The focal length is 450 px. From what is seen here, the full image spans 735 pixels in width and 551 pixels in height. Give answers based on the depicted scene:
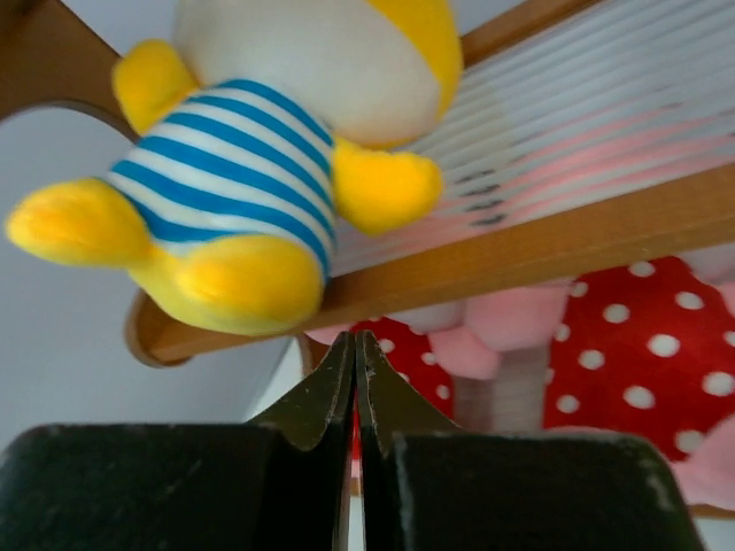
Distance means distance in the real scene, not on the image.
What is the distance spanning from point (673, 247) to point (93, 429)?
0.408 feet

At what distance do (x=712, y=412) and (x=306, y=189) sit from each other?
151 mm

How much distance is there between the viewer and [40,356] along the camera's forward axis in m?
0.361

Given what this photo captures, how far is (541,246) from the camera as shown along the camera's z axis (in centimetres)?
12.7

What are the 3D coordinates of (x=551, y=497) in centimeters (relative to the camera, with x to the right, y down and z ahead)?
(1.3, 1.5, 3.1)

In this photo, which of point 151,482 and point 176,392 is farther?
point 176,392

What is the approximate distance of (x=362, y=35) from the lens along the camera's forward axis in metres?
0.154

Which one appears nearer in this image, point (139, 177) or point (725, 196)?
point (725, 196)

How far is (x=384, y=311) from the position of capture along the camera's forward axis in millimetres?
158

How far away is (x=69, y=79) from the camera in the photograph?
0.724 ft

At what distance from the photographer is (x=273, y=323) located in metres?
0.145

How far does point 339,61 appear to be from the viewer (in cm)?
15.5

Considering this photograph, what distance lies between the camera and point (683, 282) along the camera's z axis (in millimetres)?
172

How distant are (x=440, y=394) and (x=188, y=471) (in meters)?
0.211

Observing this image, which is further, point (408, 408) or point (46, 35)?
point (46, 35)

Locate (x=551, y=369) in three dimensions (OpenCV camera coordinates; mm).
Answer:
(78, 38, 189)

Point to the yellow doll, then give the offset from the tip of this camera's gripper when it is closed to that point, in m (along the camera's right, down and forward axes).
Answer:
(241,172), offset (-0.036, -0.054, -0.007)

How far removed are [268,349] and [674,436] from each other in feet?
1.313
